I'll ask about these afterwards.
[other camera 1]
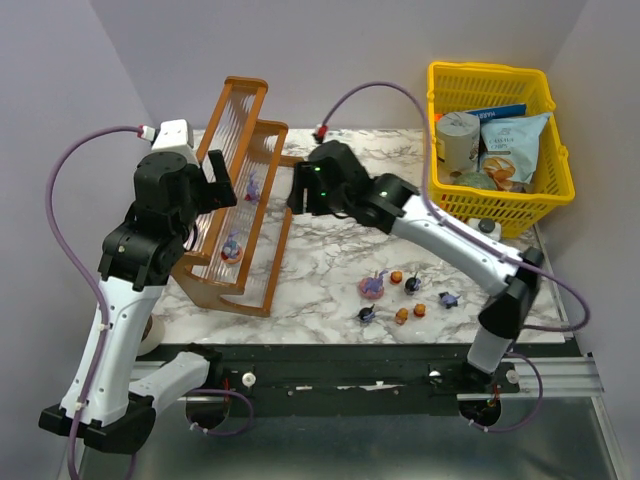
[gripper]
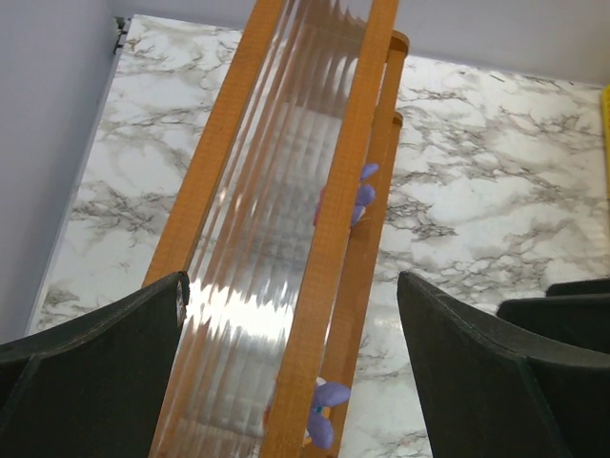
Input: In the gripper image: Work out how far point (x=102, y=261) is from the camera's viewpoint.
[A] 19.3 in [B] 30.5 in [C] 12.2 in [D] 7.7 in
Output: A
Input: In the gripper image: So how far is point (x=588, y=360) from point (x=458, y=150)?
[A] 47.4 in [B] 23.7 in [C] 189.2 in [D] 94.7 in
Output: B
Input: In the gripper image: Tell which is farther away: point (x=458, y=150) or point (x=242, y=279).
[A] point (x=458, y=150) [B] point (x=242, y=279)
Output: A
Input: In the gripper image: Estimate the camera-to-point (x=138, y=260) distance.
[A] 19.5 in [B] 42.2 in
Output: A
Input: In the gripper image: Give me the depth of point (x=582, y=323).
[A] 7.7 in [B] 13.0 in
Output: A
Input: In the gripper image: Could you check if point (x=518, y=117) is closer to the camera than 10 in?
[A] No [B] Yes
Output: A
